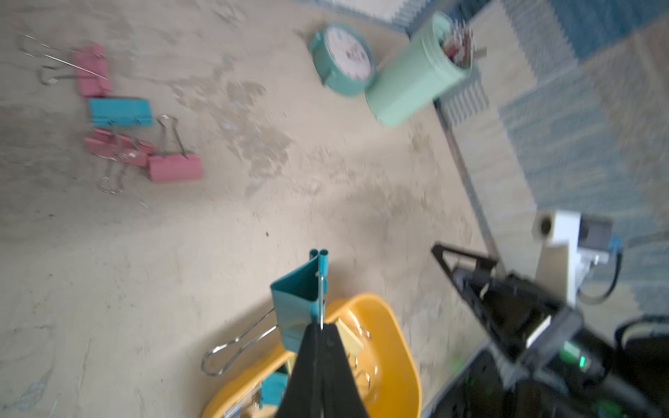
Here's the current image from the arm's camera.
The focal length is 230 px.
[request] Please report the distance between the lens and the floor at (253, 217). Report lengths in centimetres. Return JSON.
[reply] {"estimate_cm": 30.6}
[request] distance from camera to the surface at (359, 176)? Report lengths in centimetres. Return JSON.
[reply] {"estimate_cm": 42.4}
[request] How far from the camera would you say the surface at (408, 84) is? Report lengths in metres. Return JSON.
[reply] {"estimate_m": 0.415}
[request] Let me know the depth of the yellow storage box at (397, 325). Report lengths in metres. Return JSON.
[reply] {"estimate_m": 0.301}
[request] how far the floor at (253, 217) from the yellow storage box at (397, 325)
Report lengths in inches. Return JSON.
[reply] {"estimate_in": 8.9}
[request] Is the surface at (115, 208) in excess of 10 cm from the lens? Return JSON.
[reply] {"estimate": true}
